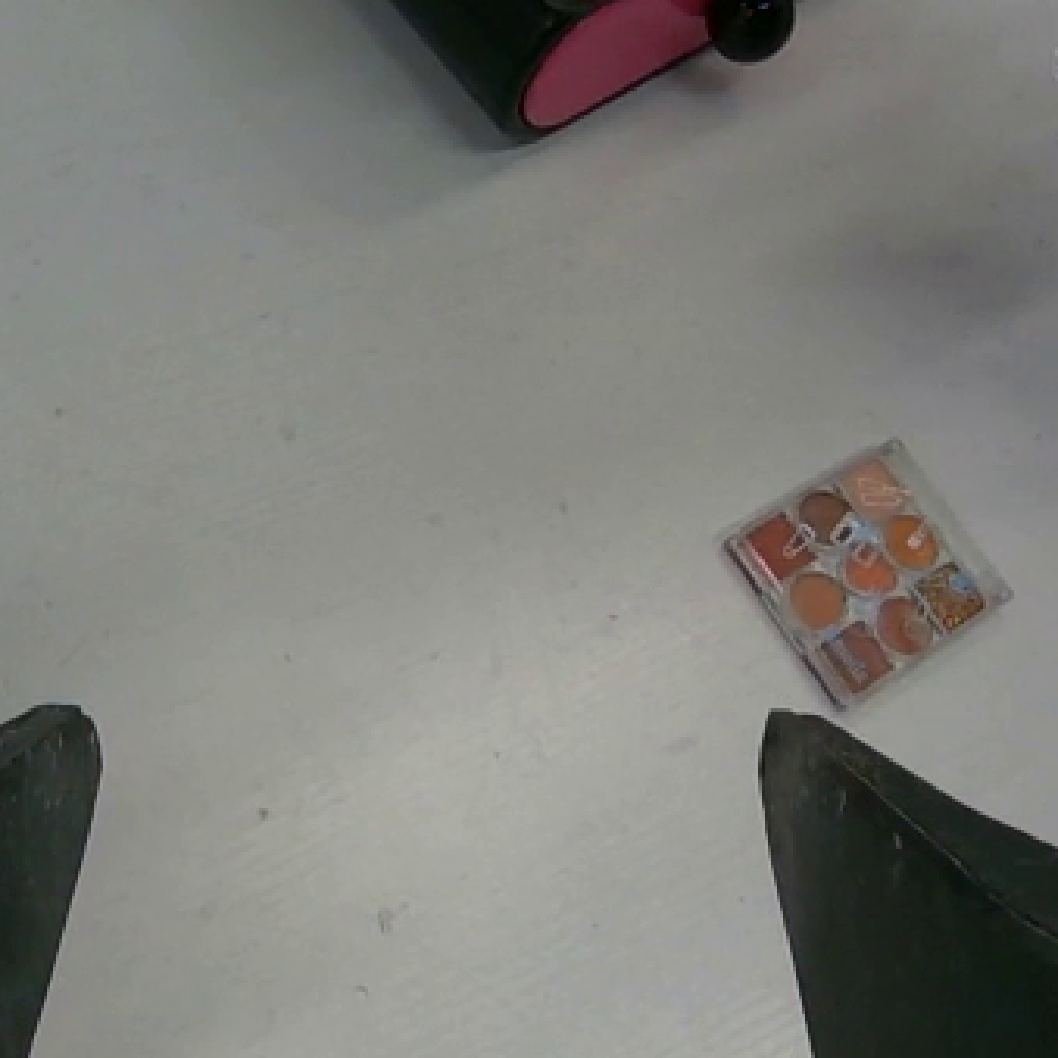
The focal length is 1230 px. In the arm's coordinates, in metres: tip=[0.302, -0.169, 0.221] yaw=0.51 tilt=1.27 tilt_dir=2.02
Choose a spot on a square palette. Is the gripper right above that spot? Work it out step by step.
Square palette: at (866, 575)
Spot straight below the gripper: (325, 933)
Offset right in the picture: about 0.167 m
Offset up in the picture: about 0.114 m
Picture right, in the arm's axes = (cos(yaw), sin(yaw)) = (cos(0.51), sin(0.51)) = (0.873, 0.488)
Picture up, in the arm's axes = (-sin(yaw), cos(yaw)) = (-0.488, 0.873)
Move = offset right * picture right + offset up * picture up = 0.167 * (0.873, 0.488) + 0.114 * (-0.488, 0.873) = (0.090, 0.181) m
New position = tip + move = (0.302, -0.169) + (0.090, 0.181) = (0.392, 0.012) m
Length of the move = sqrt(0.090^2 + 0.181^2) = 0.202 m
Lined up (within 0.02 m)? 0.202 >= 0.02, so no
